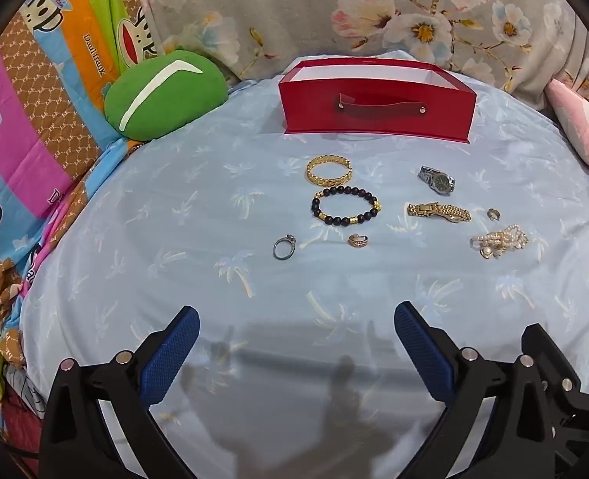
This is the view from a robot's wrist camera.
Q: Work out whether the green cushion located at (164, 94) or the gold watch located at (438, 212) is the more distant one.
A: the green cushion
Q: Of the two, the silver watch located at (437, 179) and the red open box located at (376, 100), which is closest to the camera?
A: the silver watch
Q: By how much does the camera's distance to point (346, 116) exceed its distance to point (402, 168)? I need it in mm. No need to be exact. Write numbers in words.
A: fifty-eight millimetres
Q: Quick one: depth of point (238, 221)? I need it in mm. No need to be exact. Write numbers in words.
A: two hundred fifty-six millimetres
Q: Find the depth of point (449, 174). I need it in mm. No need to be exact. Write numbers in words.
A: two hundred fifty-eight millimetres
